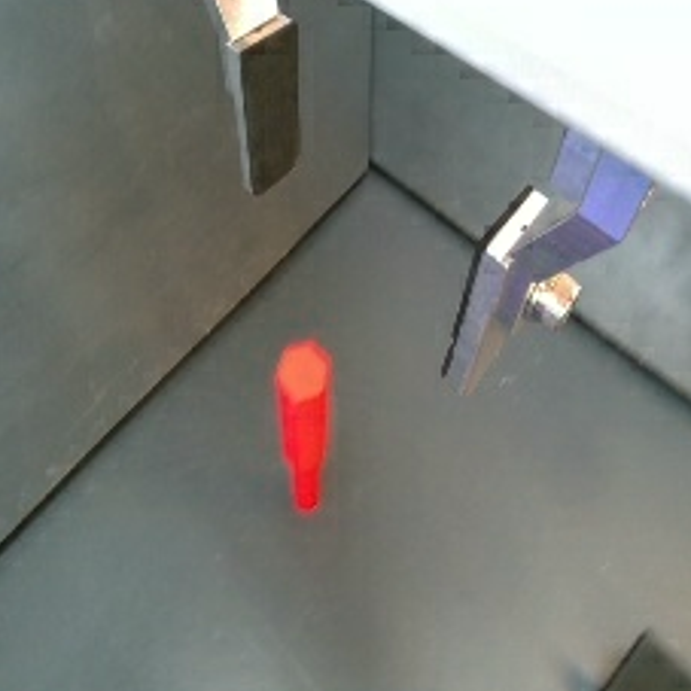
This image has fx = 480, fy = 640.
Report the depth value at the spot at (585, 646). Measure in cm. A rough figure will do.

25

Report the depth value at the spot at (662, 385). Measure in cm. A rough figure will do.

33

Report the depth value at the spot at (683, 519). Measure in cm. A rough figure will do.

29

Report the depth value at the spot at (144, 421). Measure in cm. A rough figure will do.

30

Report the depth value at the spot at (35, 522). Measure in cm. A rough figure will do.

26

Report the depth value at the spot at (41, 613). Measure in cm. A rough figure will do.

24

